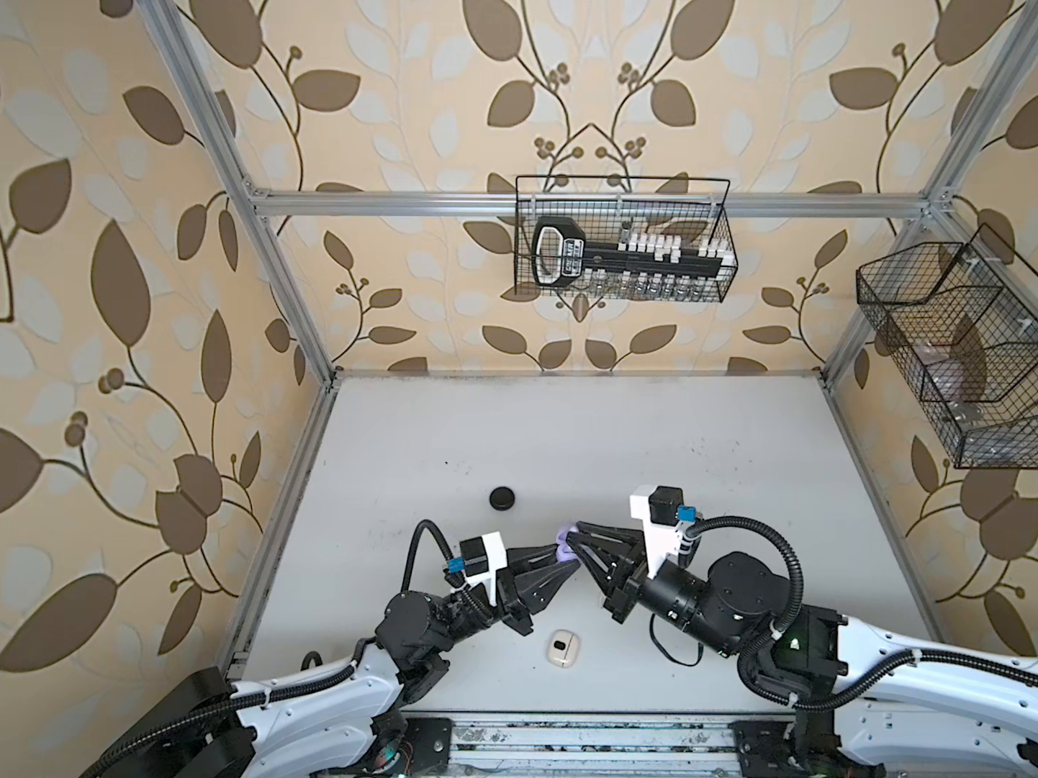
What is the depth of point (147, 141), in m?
0.735
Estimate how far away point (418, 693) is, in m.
0.623
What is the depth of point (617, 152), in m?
0.884
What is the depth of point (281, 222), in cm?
98.1
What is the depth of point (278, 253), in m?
1.021
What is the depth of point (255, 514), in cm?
99.1
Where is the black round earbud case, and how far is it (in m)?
(502, 498), 1.010 m
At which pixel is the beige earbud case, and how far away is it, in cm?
(563, 649), 81.8 cm
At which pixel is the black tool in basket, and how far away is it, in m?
(561, 255), 0.852 m
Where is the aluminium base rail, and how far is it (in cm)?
(472, 745), 76.1 cm
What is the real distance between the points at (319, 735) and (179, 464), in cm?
46.4
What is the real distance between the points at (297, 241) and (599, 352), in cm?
65.5
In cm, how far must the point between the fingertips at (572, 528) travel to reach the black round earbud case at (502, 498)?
41.7
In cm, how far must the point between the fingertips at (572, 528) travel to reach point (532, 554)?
6.4
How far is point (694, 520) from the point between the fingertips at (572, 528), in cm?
15.1
